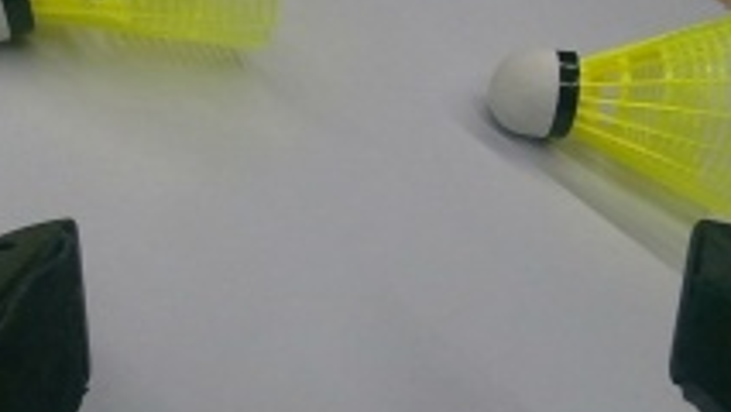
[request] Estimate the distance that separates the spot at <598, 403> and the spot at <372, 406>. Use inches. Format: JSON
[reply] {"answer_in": 2.2}
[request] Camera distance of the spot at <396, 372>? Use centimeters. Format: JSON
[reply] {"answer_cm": 15.7}
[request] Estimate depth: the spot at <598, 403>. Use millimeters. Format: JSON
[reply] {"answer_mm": 172}
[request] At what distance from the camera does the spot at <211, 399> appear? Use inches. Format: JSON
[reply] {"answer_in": 5.4}
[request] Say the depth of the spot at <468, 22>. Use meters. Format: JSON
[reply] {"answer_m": 0.277}
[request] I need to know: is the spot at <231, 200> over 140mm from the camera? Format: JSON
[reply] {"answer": true}
